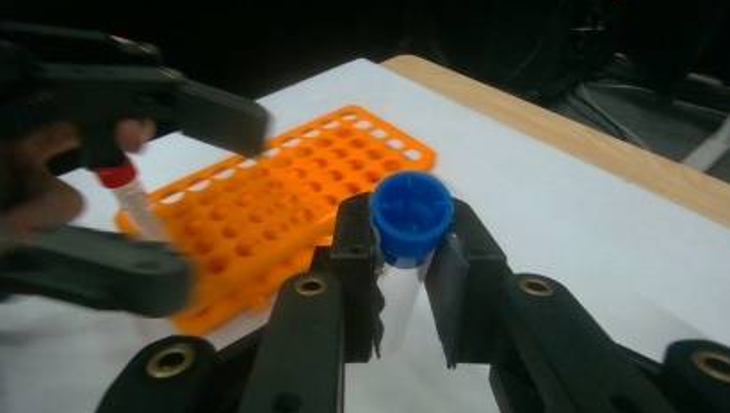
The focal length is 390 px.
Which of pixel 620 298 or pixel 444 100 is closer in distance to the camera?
pixel 620 298

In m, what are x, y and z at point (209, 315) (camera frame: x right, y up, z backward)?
(-0.105, -0.074, -0.260)

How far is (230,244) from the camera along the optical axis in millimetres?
269

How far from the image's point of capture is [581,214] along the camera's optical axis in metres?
0.34

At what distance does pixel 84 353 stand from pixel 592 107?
6.107ft

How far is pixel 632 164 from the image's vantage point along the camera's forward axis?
16.45 inches

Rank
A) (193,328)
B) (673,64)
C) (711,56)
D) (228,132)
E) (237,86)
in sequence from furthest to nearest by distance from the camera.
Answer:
1. (711,56)
2. (673,64)
3. (237,86)
4. (193,328)
5. (228,132)

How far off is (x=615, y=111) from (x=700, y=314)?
162.5 cm

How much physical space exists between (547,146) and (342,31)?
3.676 ft

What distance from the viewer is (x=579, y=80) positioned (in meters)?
1.72

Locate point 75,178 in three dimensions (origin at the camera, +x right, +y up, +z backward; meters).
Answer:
(-0.310, 0.030, -0.409)

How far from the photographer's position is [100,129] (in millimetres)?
160

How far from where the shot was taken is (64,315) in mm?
288

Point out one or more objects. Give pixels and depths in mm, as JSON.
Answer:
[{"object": "red-capped tube", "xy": [132, 202], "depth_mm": 234}, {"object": "orange rack", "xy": [296, 207], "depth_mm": 294}]

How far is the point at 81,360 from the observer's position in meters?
0.26

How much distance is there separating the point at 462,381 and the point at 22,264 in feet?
0.75

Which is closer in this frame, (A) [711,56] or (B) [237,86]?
(B) [237,86]

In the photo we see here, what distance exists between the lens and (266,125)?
172 millimetres
